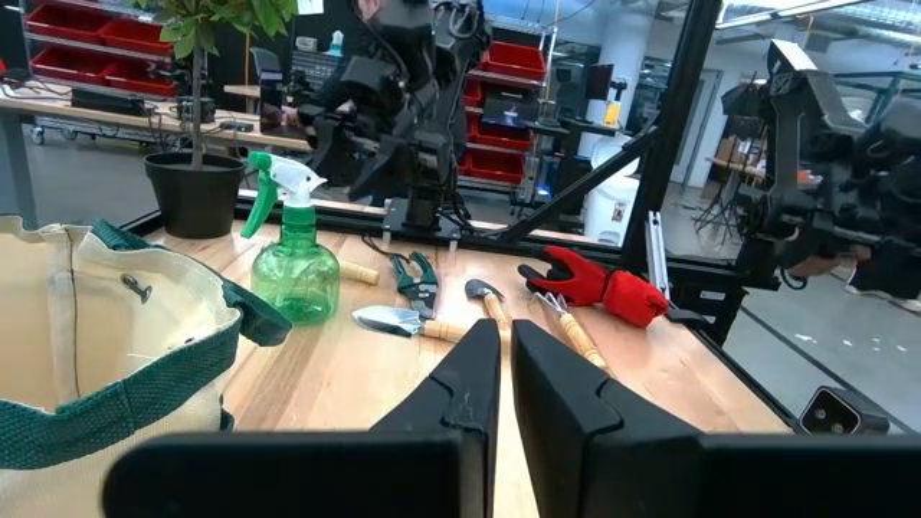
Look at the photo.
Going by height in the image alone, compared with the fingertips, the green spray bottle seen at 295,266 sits higher.
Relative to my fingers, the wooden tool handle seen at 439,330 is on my left.
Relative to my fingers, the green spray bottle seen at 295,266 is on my left.
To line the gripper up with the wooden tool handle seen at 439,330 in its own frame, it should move 3.7 cm to the left and 17.5 cm down.
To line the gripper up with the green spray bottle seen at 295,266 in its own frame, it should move 17.6 cm to the left and 10.3 cm down.
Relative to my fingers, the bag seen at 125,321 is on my left.
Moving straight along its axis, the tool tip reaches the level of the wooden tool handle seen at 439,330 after 33.4 cm.
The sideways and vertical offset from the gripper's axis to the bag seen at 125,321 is 20.1 cm to the left and 6.4 cm down.
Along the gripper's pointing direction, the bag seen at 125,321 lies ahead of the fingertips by 13.5 cm.
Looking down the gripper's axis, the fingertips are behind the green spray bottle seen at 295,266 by 32.8 cm.
